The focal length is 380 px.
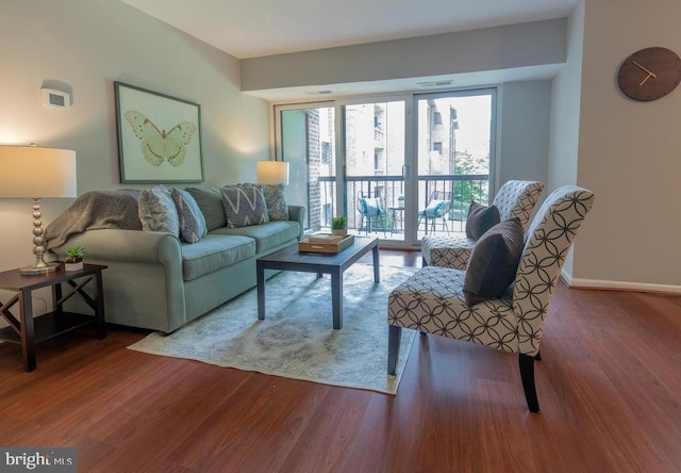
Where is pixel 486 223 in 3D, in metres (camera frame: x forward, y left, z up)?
(2.86, -1.09, 0.10)

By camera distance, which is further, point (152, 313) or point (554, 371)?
point (152, 313)

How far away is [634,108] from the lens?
3125 mm

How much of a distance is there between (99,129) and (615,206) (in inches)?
169

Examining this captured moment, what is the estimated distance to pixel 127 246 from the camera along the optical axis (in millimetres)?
2365

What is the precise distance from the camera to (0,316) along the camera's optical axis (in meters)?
2.44

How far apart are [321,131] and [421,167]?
1.57 meters

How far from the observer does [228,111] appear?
468cm

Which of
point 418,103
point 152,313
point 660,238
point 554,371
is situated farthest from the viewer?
point 418,103

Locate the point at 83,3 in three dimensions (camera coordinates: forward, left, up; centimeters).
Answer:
(289, 193, 175)

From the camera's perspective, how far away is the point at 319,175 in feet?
18.9

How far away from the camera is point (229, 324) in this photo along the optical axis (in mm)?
2623

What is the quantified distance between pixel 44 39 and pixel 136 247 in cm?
165

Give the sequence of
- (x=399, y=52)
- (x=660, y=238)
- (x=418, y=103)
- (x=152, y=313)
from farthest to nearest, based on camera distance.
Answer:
(x=418, y=103) → (x=399, y=52) → (x=660, y=238) → (x=152, y=313)

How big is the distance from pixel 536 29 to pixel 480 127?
1.26 meters

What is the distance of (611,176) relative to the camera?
322 cm

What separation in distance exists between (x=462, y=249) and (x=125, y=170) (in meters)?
2.85

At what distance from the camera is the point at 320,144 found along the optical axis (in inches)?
224

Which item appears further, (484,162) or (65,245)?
(484,162)

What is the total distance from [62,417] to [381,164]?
14.6ft

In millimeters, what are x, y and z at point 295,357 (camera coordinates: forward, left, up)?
(2152, 253, -676)

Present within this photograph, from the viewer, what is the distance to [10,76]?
2453mm

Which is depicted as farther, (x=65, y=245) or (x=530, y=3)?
(x=530, y=3)
